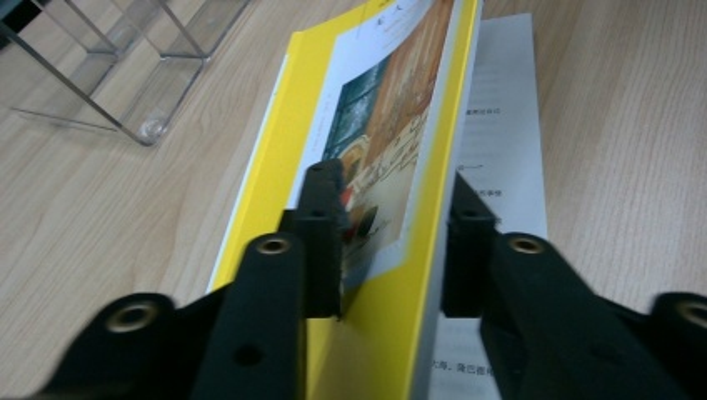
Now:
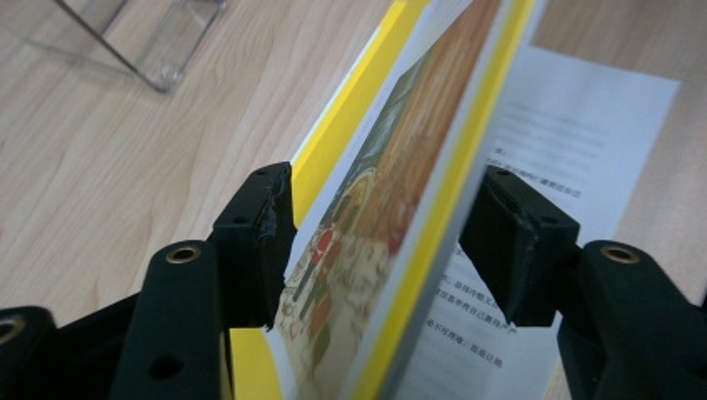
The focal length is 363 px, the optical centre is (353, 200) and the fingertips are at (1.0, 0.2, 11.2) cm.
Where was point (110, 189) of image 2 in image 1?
[91, 248]
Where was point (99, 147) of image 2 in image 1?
[80, 206]
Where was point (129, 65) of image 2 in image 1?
[115, 122]
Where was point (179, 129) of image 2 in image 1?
[164, 180]
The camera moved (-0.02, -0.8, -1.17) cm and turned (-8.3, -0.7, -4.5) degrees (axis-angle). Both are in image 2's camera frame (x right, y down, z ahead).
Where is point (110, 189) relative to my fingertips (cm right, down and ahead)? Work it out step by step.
Same point in image 1: (91, 248)
Lens distortion: small
With the camera's turn undone = (91, 248) rotated by (8.3, 0.7, 4.5) degrees = (98, 175)
Parallax in y = 175 − 189 = -14 px
Pixels from centre = 175 − 200 = -25 px
Depth = (focal length × move down − pixels from centre × move ahead) ÷ parallax = (363 × (-0.8) − (-25) × (-1.17)) ÷ (-14) = (-290.4 − 29.25) ÷ (-14) = -319.65 ÷ (-14) = 22.8 cm
Right of the camera = (x − centre x) × depth ÷ focal length = (110 − 353) × 22.8 ÷ 363 = -15.3 cm
Down from the camera = (y − centre y) × depth ÷ focal length = (189 − 200) × 22.8 ÷ 363 = -0.7 cm
Offset = (right, down, depth) − fingertips = (-15.3, -0.7, 22.8) − (1.0, 0.2, 11.2) = (-16.3, -0.9, 11.6) cm
If I closed now, would that point be between the fingertips? no
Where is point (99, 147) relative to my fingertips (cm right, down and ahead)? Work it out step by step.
Same point in image 1: (80, 206)
Lens distortion: small
With the camera's turn undone = (80, 206) rotated by (8.3, 0.7, 4.5) degrees = (86, 132)
Parallax in y = 132 − 147 = -15 px
Pixels from centre = 132 − 200 = -68 px
Depth = (focal length × move down − pixels from centre × move ahead) ÷ parallax = (363 × (-0.8) − (-68) × (-1.17)) ÷ (-15) = (-290.4 − 79.56) ÷ (-15) = -369.96 ÷ (-15) = 24.7 cm
Right of the camera ≈ -17.5 cm
Down from the camera ≈ -3.6 cm
Offset = (right, down, depth) − fingertips = (-17.5, -3.6, 24.7) − (1.0, 0.2, 11.2) = (-18.5, -3.8, 13.5) cm
If I closed now, would that point be between the fingertips? no
